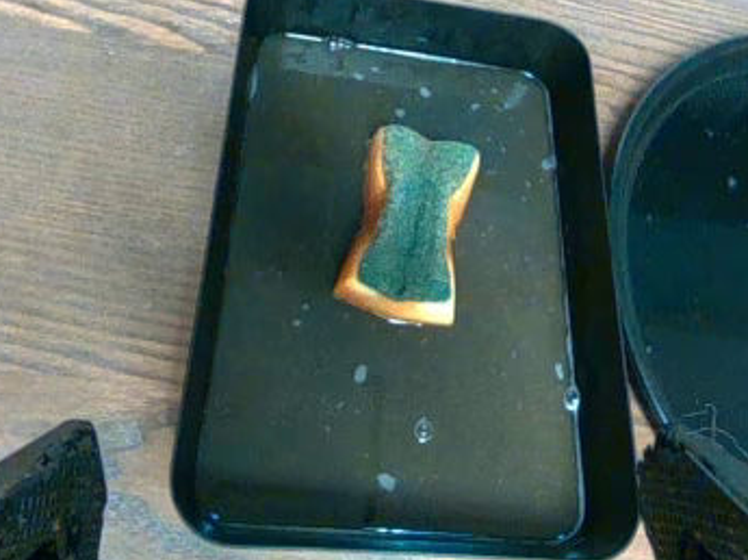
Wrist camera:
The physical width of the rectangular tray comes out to 0.193 m.
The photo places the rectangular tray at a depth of 0.311 m.
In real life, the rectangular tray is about 0.272 m long.
